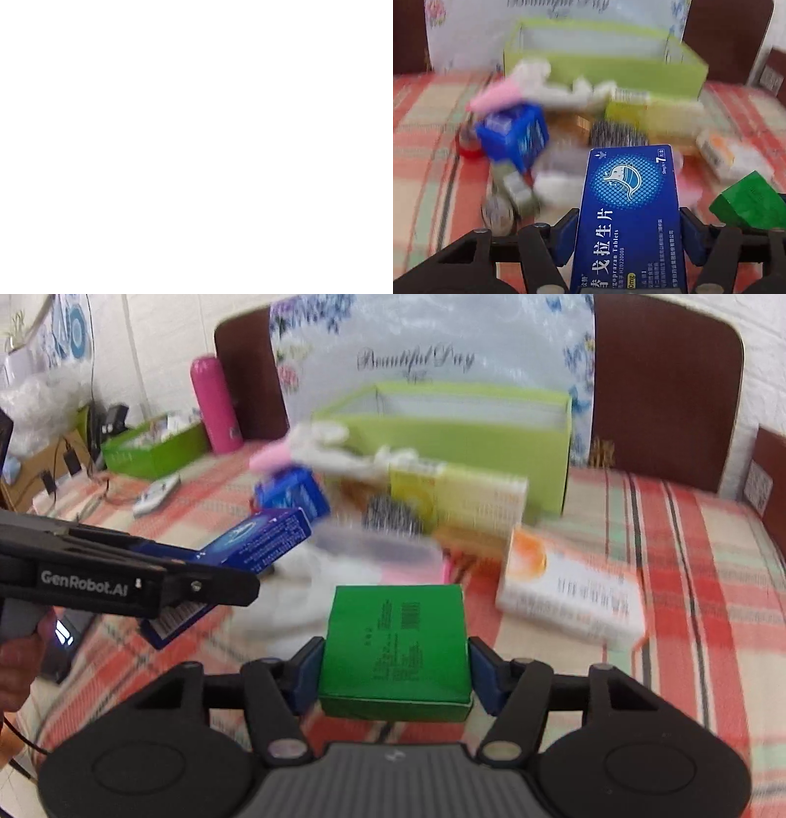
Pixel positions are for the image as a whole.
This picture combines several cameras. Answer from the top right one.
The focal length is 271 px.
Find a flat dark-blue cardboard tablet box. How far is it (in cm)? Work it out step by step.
Location: (629, 214)
Endpoints: (578, 222), (679, 218)
Apparent size = √((679 − 578)² + (222 − 218)²) = 101 px
Actual size ≈ 4.9 cm
Distance = focal length × actual size ÷ apparent size = 271 × 4.9 ÷ 101 = 13.1 cm
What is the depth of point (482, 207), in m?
0.211
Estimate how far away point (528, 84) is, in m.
0.243
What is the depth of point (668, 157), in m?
0.153
